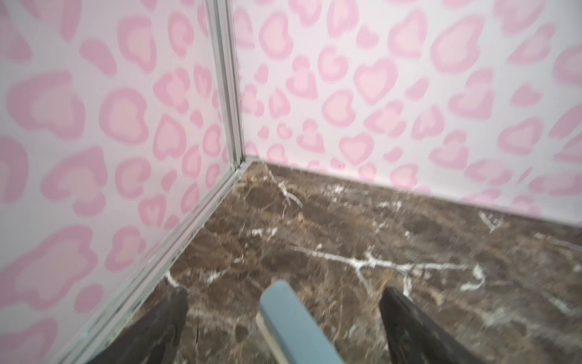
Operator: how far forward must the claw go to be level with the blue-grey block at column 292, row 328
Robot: 4.7 cm
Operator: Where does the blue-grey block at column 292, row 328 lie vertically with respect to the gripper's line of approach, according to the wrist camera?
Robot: 10.4 cm down
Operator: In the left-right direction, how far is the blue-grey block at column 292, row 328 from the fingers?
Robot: 1.0 cm right
